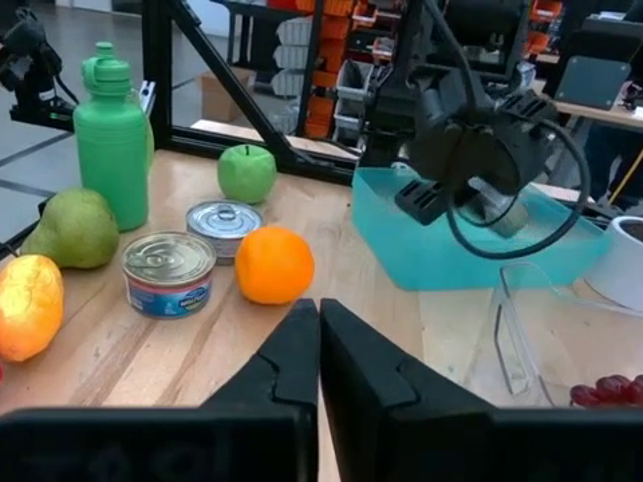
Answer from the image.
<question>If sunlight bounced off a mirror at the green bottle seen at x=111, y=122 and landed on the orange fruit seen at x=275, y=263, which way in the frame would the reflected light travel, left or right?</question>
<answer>right</answer>
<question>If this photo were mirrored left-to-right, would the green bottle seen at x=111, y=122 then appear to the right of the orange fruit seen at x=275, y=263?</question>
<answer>yes</answer>
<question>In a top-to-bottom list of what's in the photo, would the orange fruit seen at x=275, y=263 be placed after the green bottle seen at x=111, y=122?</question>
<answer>yes</answer>
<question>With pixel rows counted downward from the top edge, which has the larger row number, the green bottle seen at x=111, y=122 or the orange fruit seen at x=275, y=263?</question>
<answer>the orange fruit</answer>
